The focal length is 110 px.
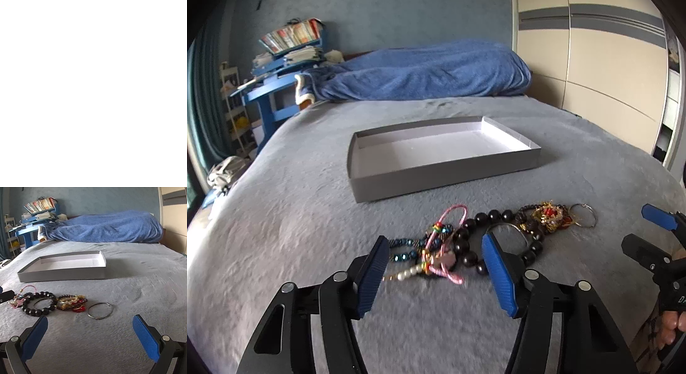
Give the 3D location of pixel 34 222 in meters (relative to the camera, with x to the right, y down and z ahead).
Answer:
(-0.903, -0.927, 1.289)

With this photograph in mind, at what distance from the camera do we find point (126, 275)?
12.68 inches

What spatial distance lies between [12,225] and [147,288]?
8.550 feet

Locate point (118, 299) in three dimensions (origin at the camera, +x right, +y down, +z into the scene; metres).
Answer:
(0.053, 0.040, 0.221)

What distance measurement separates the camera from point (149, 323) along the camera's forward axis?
0.153m

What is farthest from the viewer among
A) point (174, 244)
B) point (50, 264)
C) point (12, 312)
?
point (174, 244)

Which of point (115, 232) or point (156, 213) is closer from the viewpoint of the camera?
point (115, 232)

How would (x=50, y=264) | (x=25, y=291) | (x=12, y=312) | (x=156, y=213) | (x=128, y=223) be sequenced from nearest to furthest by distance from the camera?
(x=12, y=312) → (x=25, y=291) → (x=50, y=264) → (x=128, y=223) → (x=156, y=213)

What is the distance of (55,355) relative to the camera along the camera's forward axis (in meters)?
0.111

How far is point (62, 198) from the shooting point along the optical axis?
146.1 cm

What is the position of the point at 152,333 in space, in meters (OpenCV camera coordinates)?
(0.050, 0.043, 0.071)

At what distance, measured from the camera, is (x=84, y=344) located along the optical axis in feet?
0.430

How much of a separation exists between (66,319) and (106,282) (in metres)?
0.152

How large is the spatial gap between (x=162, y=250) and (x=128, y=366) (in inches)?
33.44

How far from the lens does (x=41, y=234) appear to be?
1.033 metres

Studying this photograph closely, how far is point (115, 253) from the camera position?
1.863 feet

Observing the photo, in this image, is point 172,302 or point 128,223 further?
point 128,223

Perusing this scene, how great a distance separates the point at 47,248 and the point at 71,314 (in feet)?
2.566

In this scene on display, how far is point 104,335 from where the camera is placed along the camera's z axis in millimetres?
143

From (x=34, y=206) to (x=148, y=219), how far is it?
1.848 metres

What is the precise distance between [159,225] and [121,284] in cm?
105.3

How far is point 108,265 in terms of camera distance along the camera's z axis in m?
0.397

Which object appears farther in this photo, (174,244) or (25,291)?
(174,244)
